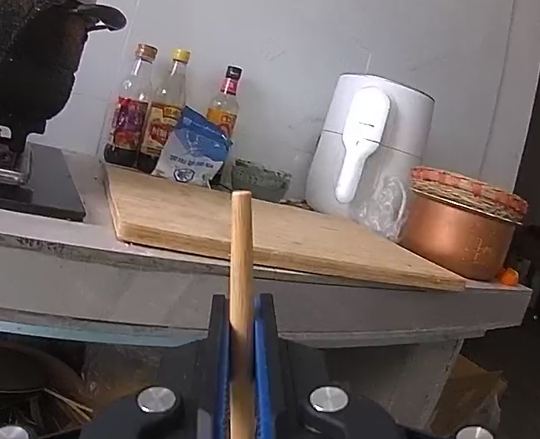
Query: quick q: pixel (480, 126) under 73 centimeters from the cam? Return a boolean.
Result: false
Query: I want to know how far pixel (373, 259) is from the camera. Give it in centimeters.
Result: 56
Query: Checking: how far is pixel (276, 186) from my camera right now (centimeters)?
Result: 87
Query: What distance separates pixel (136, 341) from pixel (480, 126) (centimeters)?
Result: 134
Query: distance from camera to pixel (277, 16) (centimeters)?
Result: 99
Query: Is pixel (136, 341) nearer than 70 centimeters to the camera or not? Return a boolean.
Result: true
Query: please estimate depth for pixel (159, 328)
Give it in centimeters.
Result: 42
